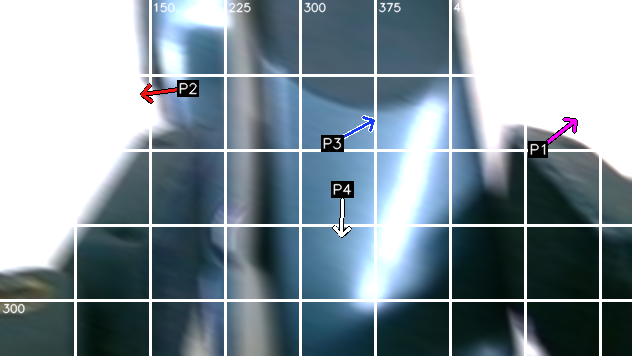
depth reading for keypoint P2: 17.8 cm
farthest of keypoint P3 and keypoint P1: Keypoint P1
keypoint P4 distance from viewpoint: 8.9 cm
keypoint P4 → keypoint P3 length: 1.6 cm
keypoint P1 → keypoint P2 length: 12.2 cm
